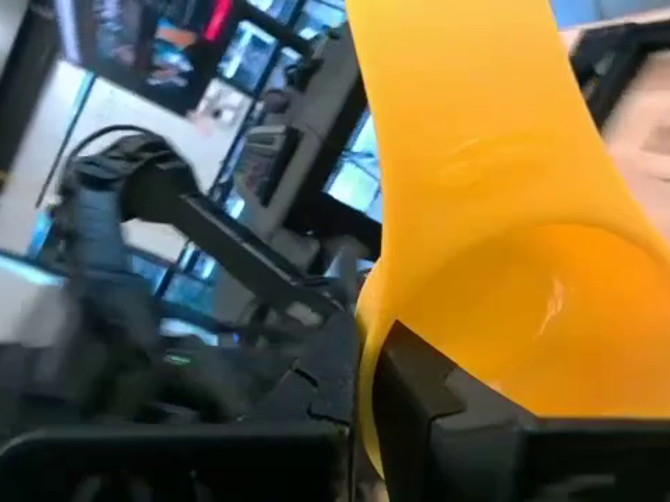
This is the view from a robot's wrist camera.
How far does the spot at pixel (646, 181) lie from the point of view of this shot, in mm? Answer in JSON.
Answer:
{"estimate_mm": 378}
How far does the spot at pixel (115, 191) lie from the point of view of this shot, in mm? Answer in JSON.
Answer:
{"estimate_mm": 381}
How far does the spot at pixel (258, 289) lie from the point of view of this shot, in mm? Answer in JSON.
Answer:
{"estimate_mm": 448}
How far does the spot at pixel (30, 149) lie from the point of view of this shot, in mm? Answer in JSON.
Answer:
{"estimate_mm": 2719}
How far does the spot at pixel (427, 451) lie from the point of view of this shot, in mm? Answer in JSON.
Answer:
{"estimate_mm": 61}
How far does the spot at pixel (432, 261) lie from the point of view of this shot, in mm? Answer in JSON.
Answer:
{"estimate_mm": 91}
